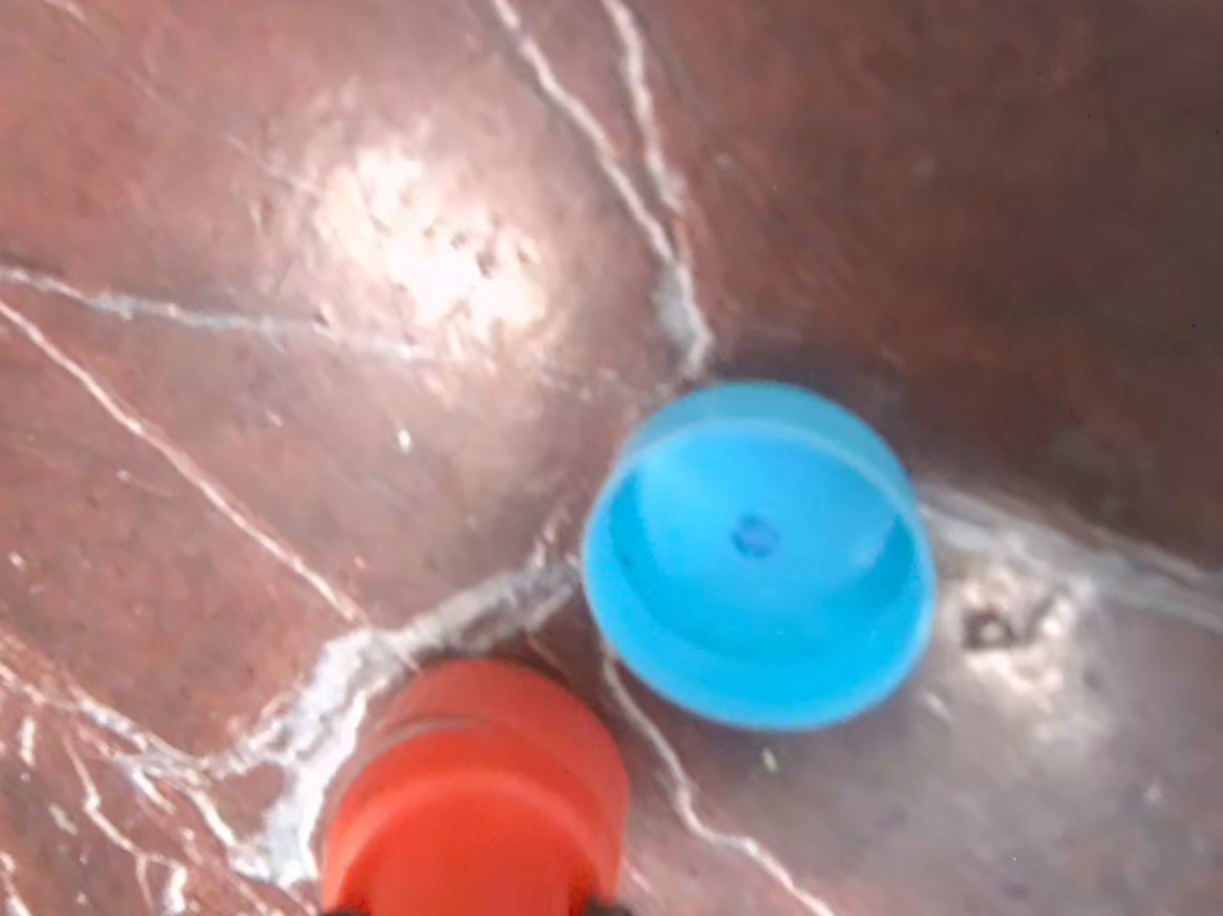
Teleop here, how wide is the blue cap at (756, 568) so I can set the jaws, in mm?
27 millimeters.
